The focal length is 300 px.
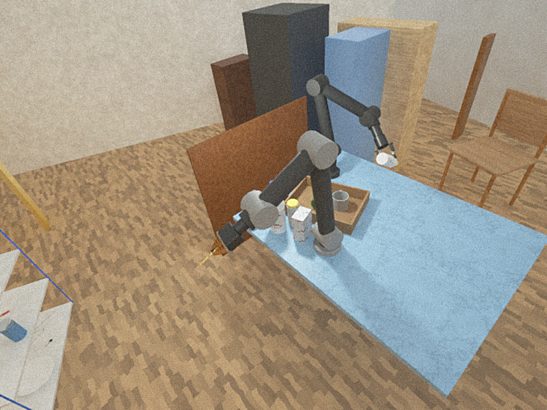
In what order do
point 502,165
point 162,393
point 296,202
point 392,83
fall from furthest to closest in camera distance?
point 392,83
point 502,165
point 162,393
point 296,202

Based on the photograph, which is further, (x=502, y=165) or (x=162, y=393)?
(x=502, y=165)

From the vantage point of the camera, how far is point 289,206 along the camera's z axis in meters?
1.523

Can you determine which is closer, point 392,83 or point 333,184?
point 333,184

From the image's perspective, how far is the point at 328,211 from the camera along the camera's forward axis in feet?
4.138

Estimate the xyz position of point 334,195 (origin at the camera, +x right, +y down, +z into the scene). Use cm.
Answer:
(34.3, -5.6, 167.4)

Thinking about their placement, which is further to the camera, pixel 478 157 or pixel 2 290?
pixel 478 157

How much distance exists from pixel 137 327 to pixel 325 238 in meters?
1.463

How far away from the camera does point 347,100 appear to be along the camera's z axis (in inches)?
63.92

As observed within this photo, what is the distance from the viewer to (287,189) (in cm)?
107.4

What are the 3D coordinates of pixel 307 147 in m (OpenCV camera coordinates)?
(0.121, -0.207, 1.059)

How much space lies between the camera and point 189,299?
6.881 feet

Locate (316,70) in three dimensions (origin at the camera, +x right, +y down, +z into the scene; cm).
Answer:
(38.0, -119.5, 262.7)

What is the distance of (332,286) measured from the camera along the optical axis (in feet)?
4.277

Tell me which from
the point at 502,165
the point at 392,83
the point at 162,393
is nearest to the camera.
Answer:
the point at 162,393

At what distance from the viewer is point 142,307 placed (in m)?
2.087

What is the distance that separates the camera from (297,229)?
1469 mm

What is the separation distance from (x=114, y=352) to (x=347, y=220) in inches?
65.28

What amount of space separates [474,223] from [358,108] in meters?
0.842

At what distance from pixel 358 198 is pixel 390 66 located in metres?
1.415

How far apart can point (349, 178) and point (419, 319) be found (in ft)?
3.151

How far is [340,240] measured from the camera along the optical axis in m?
1.402

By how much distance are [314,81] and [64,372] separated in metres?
2.256
